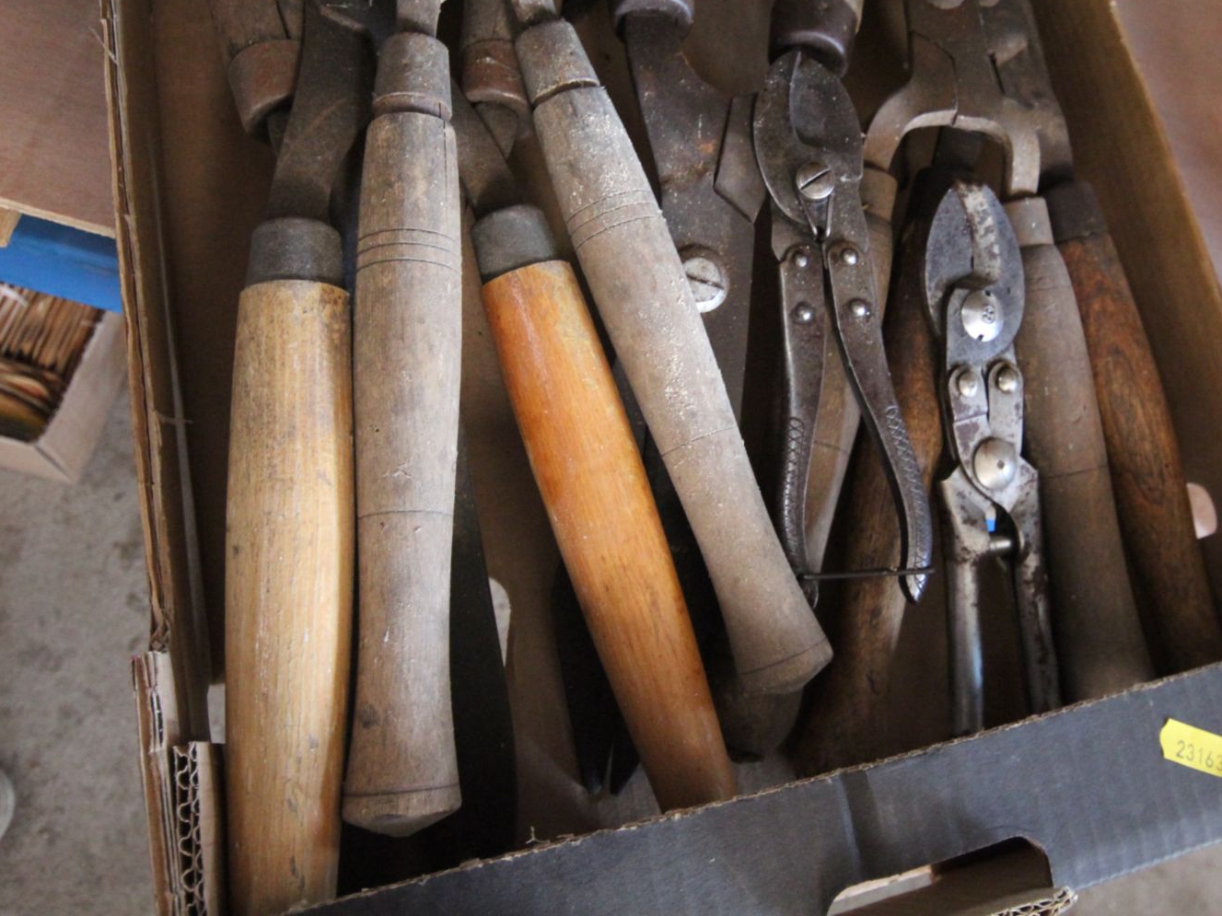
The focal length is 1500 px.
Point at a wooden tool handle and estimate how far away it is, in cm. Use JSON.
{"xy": [408, 473], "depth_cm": 41.0}
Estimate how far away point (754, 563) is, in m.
0.438
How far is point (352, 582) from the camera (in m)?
0.412
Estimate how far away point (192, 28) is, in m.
0.537
